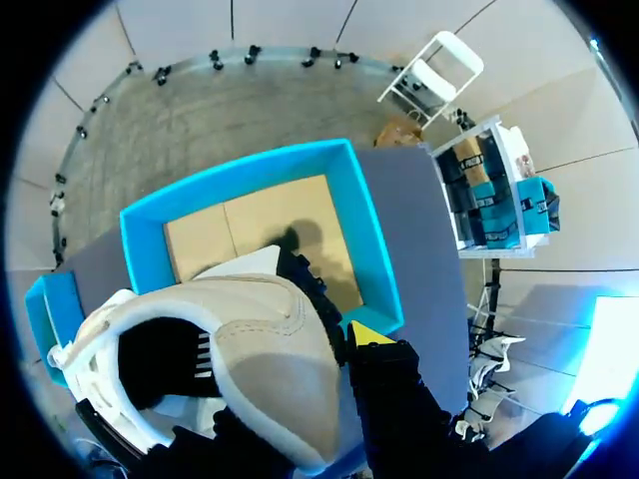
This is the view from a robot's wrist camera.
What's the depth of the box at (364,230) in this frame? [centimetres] The depth is 32.7cm.
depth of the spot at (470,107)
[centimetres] 148.4cm, roughly.
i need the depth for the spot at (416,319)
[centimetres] Maybe 47.1cm.
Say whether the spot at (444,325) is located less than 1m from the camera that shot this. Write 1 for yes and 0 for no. 1
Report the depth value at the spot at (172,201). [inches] 9.8in from the camera.
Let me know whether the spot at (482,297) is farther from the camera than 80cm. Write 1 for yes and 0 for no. 1
